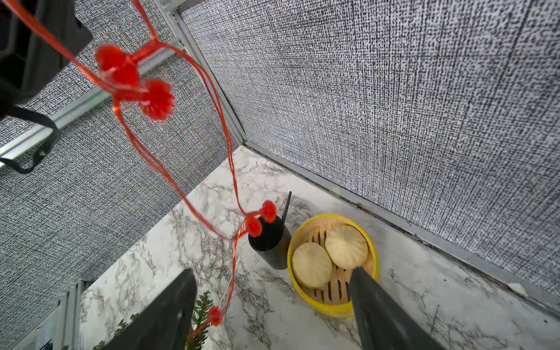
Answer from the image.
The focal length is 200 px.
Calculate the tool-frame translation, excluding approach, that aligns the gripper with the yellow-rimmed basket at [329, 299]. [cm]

10.0 right, 26.4 down

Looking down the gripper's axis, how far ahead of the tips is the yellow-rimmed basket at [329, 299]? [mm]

156

